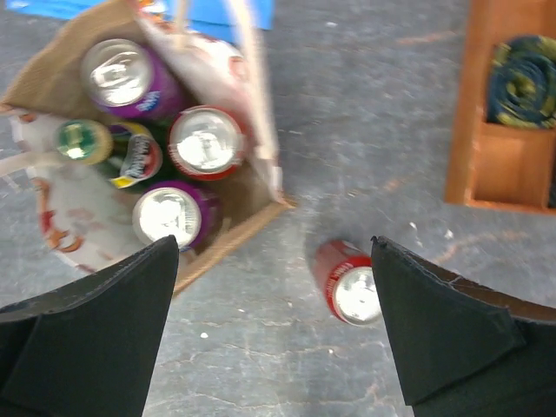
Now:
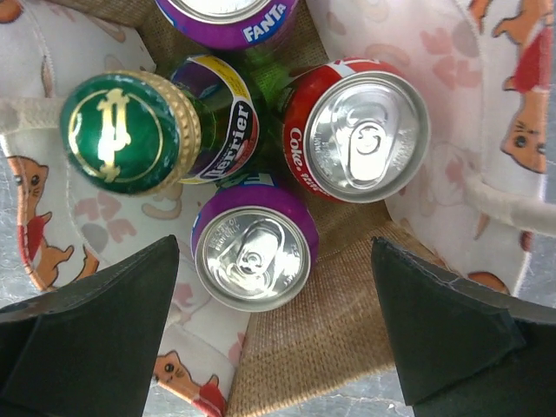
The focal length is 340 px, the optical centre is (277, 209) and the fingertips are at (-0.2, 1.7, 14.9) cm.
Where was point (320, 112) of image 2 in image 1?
[180, 133]
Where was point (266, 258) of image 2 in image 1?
[172, 215]
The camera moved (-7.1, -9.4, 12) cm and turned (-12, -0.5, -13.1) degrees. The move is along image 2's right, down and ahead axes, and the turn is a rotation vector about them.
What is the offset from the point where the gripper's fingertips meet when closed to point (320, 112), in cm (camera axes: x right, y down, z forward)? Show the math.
Same point in image 1: (180, 133)
Lens distortion: small
Without the rotation = (180, 133) rotated by (12, 0.5, 13.1) degrees = (205, 32)
Disparity in x = 205 - 320 = -115 px
Pixels from centre = 205 - 277 = -72 px
Depth = (focal length * move right - pixels from centre * move ahead) / disparity = (340 * (-7.1) - (-72) * 12) / (-115) = (-2414 - (-864)) / (-115) = -1550 / (-115) = 13.5 cm
Right of the camera = (x - centre x) * depth / focal length = (320 - 277) * 13.5 / 340 = 1.7 cm
Down from the camera = (y - centre y) * depth / focal length = (112 - 209) * 13.5 / 340 = -3.9 cm
From the fingertips = (right, down, depth) - fingertips = (1.7, -3.9, 13.5) - (-0.2, 1.7, 14.9) = (1.9, -5.6, -1.4) cm
Between the fingers? no
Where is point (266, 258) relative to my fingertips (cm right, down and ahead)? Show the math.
Same point in image 1: (172, 215)
Lens distortion: small
Without the rotation = (172, 215) rotated by (12, 0.5, 13.1) degrees = (182, 119)
Disparity in y = 119 - 258 = -139 px
Pixels from centre = 119 - 209 = -90 px
Depth = (focal length * move down - pixels from centre * move ahead) / disparity = (340 * (-9.4) - (-90) * 12) / (-139) = (-3196 - (-1080)) / (-139) = -2116 / (-139) = 15.2 cm
Right of the camera = (x - centre x) * depth / focal length = (266 - 277) * 15.2 / 340 = -0.5 cm
Down from the camera = (y - centre y) * depth / focal length = (258 - 209) * 15.2 / 340 = 2.2 cm
From the fingertips = (right, down, depth) - fingertips = (-0.5, 2.2, 15.2) - (-0.2, 1.7, 14.9) = (-0.3, 0.5, 0.3) cm
Between the fingers? yes
